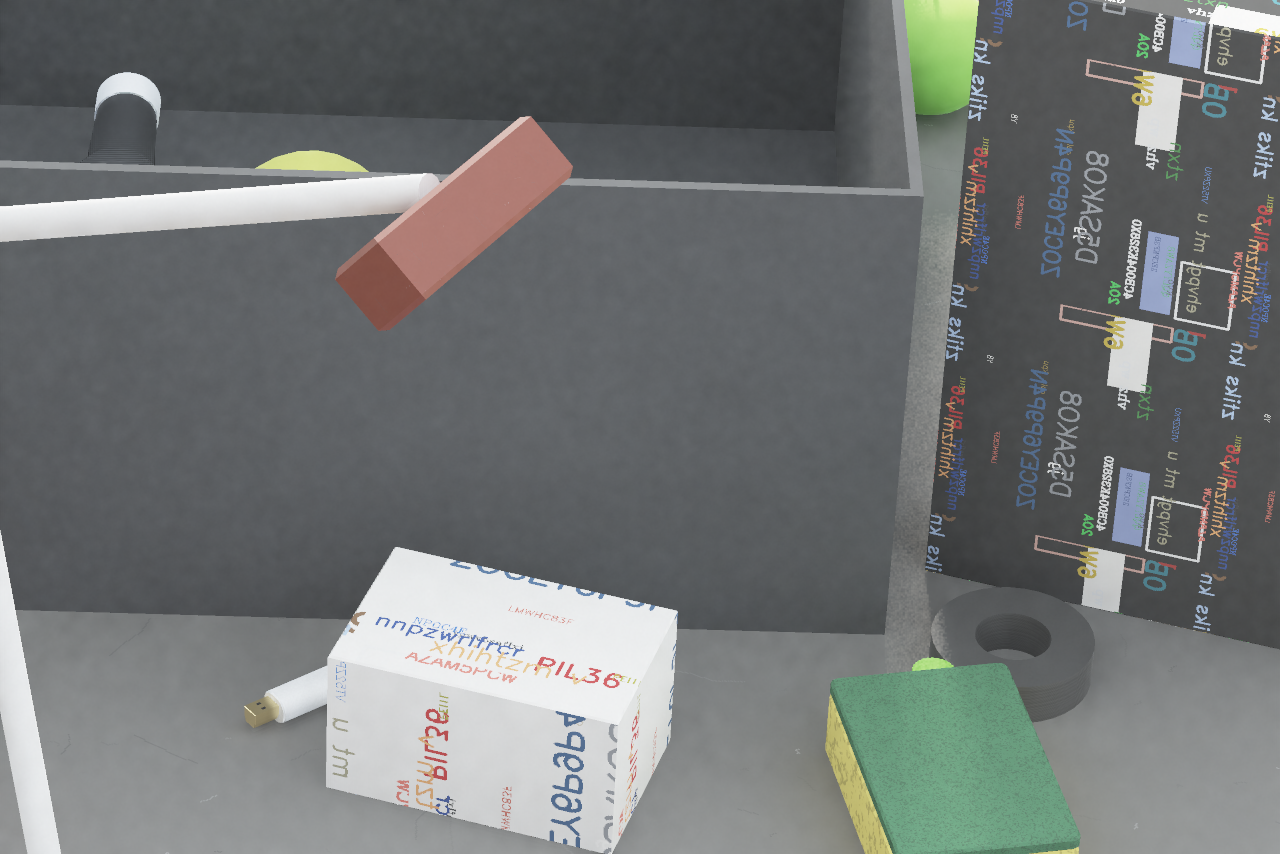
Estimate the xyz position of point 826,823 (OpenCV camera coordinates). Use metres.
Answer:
(0.075, 0.160, 2.146)

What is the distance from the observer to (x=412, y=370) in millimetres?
2170

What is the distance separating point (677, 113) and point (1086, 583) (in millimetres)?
407

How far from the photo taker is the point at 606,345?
216.4 cm

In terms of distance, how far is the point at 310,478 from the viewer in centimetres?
220.0

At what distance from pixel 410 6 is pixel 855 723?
53.8 centimetres

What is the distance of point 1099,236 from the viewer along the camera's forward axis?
7.113ft

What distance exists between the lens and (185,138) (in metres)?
2.540

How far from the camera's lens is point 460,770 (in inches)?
83.57

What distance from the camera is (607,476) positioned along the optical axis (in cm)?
220.1

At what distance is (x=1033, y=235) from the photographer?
7.144ft

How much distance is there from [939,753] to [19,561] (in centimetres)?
39.7

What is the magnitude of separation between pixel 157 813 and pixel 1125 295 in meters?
0.446

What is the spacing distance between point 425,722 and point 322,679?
0.286 ft

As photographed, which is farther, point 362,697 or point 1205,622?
point 1205,622

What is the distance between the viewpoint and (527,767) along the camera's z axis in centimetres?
211.1

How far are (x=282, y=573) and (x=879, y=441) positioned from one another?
256 millimetres

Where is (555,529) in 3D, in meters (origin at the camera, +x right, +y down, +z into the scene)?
(-0.035, 0.043, 2.217)

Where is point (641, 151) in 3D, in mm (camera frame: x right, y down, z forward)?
(1, -132, 2548)
